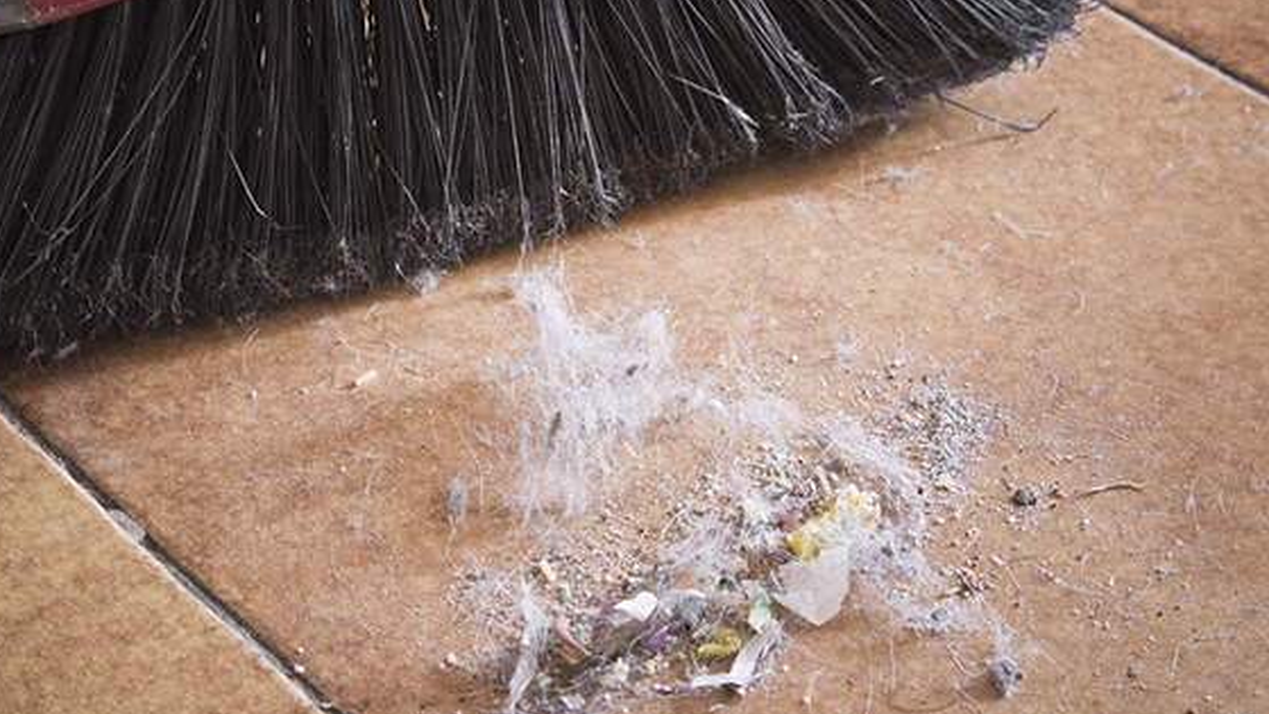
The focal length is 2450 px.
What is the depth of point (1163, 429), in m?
0.58
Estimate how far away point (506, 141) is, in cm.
61.9
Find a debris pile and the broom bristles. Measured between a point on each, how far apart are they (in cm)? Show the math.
Debris pile: pixel (692, 527), depth ≈ 56.1 cm
Broom bristles: pixel (386, 103), depth ≈ 60.7 cm
Gap across the image ≈ 12.5 cm
Depth gap = 60.7 - 56.1 = 4.6 cm
Total distance = √(gap across the image² + depth gap²) = √(12.5² + 4.6²) = 13.3 cm
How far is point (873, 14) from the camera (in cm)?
63.5
